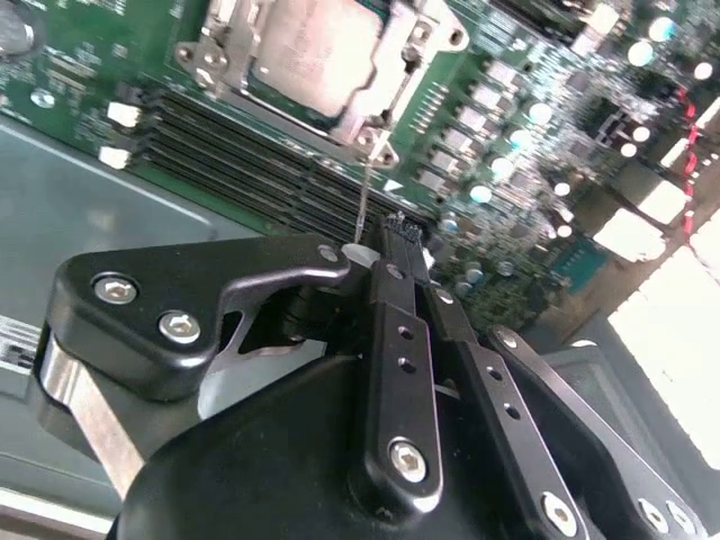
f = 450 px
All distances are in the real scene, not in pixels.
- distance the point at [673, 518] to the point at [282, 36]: 18.4 cm
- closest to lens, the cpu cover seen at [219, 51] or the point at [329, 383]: the point at [329, 383]
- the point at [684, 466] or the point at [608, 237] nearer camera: the point at [684, 466]
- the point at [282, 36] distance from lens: 17.1 cm
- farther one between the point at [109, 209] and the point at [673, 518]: the point at [109, 209]
